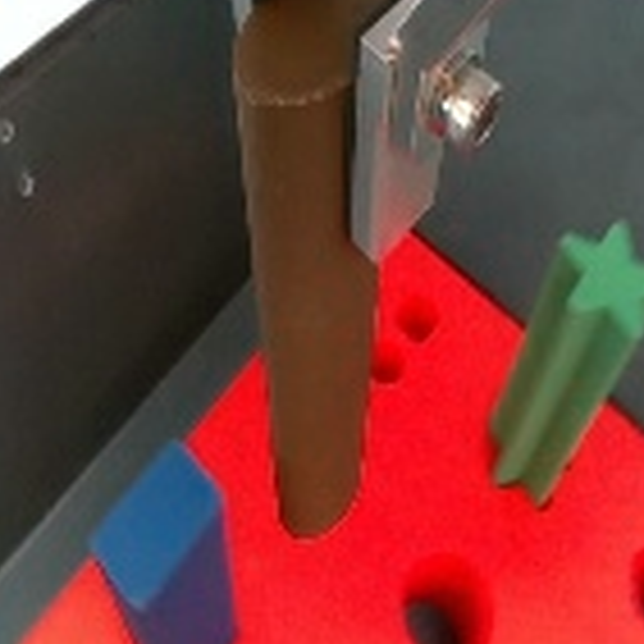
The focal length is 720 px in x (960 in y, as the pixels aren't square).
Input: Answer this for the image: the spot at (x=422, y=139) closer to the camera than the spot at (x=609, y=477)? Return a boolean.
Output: true
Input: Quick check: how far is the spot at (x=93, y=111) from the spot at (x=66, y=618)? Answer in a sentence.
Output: The distance is about 156 millimetres.
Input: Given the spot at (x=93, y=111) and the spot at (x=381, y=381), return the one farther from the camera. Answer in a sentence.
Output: That's the spot at (x=381, y=381).
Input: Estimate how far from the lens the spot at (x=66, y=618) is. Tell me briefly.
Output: Depth: 277 millimetres.
